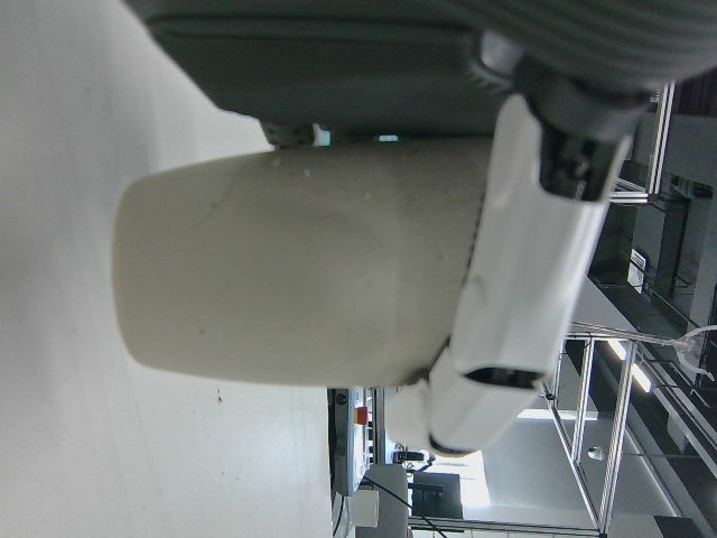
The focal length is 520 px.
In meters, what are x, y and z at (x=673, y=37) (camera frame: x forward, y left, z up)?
(0.081, -0.049, 0.036)

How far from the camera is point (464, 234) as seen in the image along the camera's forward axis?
12.6cm

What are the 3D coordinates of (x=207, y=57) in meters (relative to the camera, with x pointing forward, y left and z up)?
(0.103, 0.030, 0.042)

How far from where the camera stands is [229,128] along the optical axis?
0.345 metres

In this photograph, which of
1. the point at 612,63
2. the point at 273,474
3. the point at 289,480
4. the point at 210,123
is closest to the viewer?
the point at 612,63

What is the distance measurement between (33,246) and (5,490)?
0.262ft

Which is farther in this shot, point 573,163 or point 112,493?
point 112,493

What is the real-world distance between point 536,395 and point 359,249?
0.176 ft

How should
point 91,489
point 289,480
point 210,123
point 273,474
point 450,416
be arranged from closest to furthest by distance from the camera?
point 450,416
point 91,489
point 210,123
point 273,474
point 289,480

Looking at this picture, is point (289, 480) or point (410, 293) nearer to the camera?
point (410, 293)

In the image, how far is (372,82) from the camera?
10.6cm

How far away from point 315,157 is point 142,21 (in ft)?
0.168

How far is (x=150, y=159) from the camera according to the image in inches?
9.83

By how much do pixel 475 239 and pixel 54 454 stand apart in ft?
0.565

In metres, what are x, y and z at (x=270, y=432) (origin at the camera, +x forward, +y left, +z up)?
(0.448, 0.078, -0.143)

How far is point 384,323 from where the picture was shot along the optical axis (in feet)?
0.432

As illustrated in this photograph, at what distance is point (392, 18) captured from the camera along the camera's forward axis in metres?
0.097

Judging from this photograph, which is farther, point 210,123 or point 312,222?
point 210,123

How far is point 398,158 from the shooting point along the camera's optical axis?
0.440ft

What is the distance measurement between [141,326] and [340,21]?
0.094m

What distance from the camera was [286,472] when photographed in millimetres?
500

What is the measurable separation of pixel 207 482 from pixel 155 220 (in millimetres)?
235

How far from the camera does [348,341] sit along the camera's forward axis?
0.134 meters
